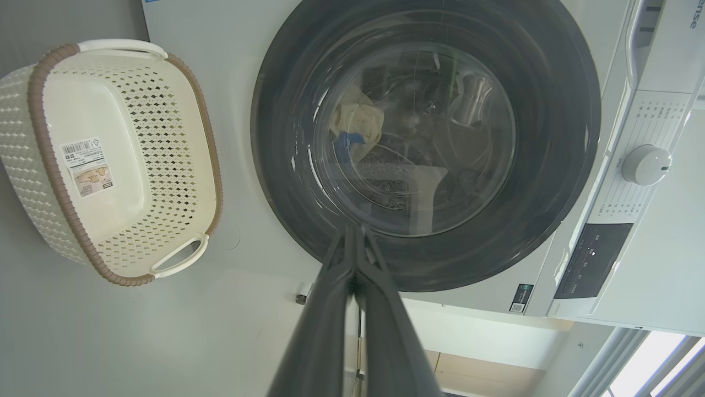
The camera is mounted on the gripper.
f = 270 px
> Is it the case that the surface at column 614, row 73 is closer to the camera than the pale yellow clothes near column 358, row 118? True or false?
True.
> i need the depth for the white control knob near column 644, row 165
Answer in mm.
336
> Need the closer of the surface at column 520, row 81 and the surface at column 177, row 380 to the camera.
surface at column 520, row 81
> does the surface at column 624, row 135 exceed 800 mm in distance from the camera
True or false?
False.
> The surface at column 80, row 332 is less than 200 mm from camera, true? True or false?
False.
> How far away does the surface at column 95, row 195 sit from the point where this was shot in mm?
382
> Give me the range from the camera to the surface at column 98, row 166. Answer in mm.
384
